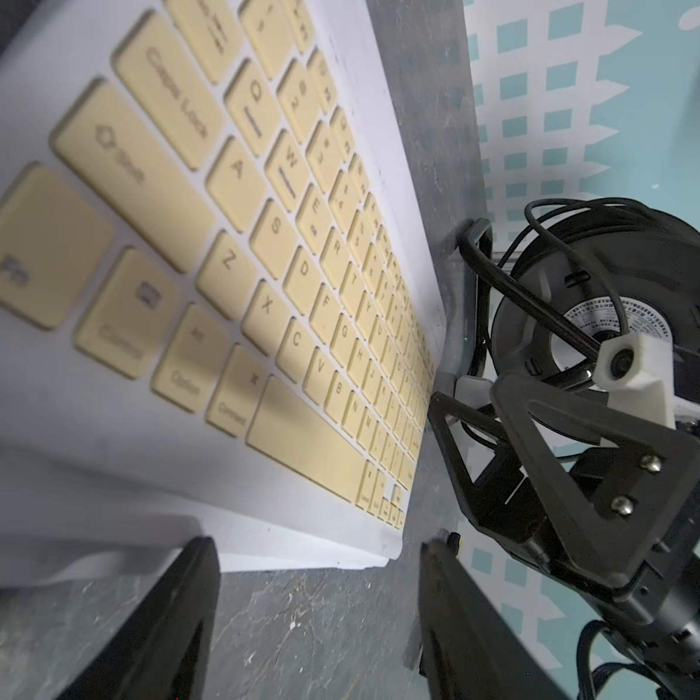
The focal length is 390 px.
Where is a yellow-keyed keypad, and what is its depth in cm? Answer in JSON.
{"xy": [31, 258], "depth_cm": 7.4}
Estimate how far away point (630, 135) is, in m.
0.42
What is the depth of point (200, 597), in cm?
8.7
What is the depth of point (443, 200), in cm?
35.1
